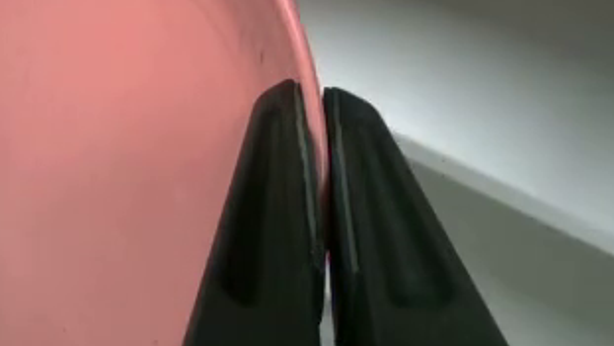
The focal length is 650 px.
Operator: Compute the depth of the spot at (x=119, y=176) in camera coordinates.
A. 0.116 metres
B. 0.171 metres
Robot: B
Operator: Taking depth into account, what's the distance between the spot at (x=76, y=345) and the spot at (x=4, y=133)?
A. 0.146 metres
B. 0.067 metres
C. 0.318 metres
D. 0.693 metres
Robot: B
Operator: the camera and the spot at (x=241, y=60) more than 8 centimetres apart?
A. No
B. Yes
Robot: B
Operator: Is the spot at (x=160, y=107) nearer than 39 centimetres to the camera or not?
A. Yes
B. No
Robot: A
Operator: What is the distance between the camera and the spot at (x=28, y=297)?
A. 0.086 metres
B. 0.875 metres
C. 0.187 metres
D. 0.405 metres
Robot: C
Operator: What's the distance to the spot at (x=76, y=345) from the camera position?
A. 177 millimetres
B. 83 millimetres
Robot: A
